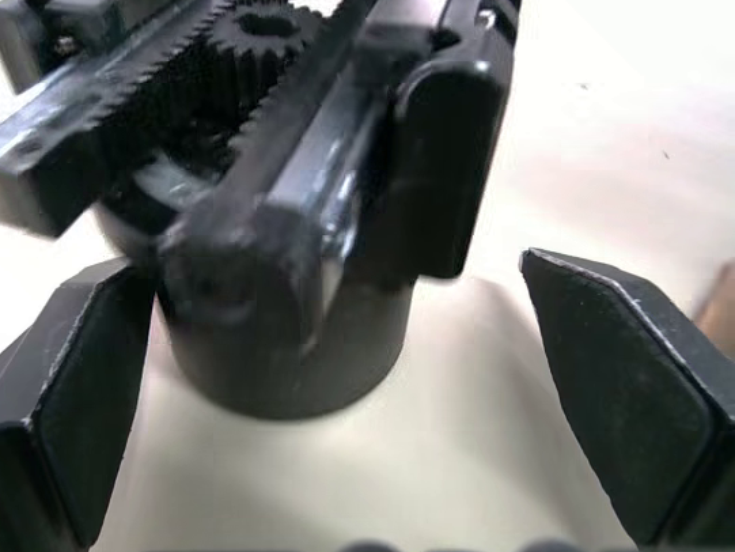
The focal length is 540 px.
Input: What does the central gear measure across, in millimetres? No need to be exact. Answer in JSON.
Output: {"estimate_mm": 17}
